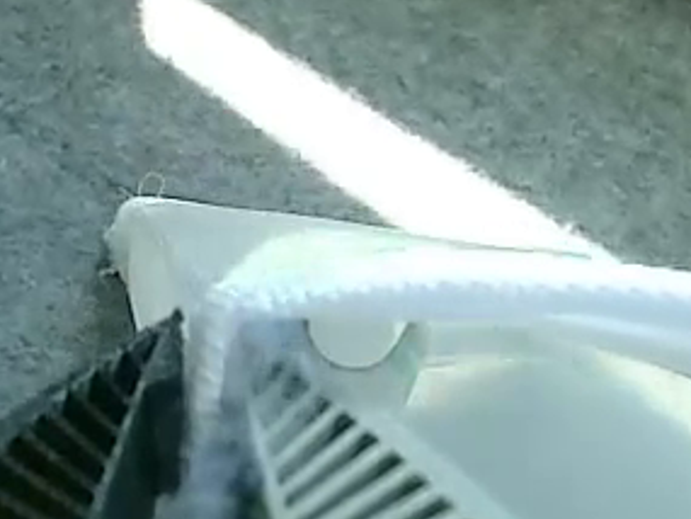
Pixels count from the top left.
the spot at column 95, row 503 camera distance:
10.5 centimetres
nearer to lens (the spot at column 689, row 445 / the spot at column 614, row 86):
the spot at column 689, row 445
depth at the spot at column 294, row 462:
11.3 centimetres
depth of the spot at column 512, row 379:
30.4 centimetres
